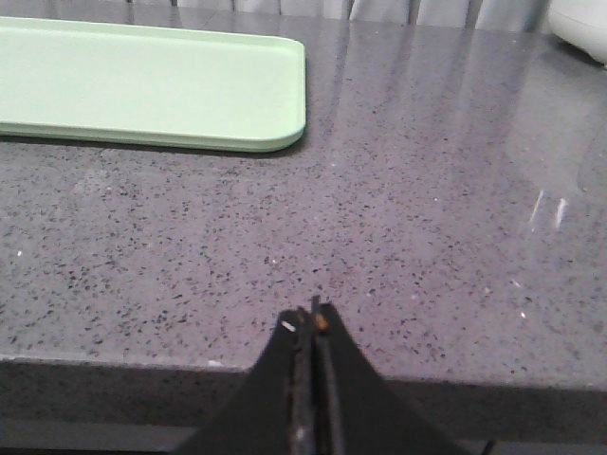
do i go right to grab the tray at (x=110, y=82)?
no
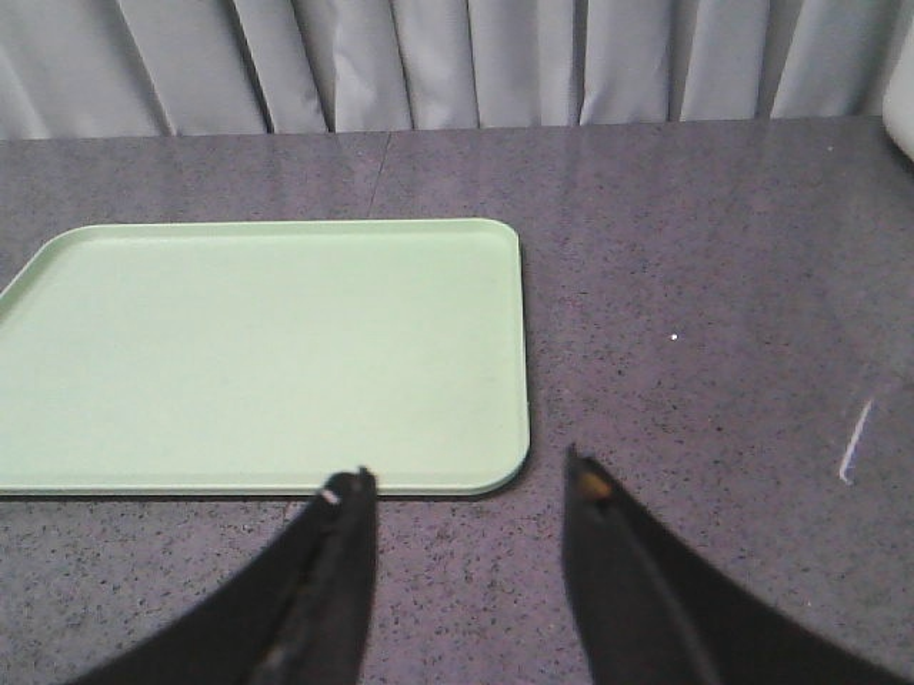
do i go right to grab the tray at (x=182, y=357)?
no
